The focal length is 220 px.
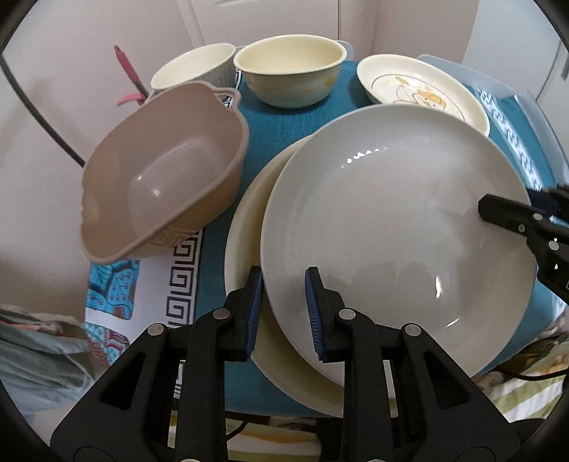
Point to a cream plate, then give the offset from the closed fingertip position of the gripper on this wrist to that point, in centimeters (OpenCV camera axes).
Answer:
[245, 227], offset (-2.3, -3.1, 0.8)

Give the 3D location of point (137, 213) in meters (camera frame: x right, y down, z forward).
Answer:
(-0.145, -0.009, 0.183)

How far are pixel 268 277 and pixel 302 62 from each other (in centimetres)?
26.0

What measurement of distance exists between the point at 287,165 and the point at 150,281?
146 mm

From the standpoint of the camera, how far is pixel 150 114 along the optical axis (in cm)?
17.9

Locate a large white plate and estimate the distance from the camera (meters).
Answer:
(391, 227), 0.147 meters

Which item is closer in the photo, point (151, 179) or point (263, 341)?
point (263, 341)

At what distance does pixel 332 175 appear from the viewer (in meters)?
0.156

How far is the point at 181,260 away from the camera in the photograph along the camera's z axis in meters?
0.163

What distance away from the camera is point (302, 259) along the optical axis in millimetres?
133

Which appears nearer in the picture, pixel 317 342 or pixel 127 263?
pixel 317 342

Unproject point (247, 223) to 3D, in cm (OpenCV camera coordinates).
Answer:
(-2.3, 0.1, 13.9)

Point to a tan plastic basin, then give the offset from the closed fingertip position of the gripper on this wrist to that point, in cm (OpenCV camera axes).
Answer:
(164, 174), offset (-12.3, -8.4, 6.9)

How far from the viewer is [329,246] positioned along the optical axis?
0.466 feet

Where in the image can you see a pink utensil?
(130, 74)

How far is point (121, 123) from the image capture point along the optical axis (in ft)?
0.548

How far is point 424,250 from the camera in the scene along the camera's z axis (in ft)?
0.448

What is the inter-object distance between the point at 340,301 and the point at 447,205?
133 millimetres

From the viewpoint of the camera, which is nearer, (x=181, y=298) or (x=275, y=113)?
(x=181, y=298)

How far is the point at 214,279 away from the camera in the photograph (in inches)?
6.16

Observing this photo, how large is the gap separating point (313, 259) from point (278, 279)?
0.030m
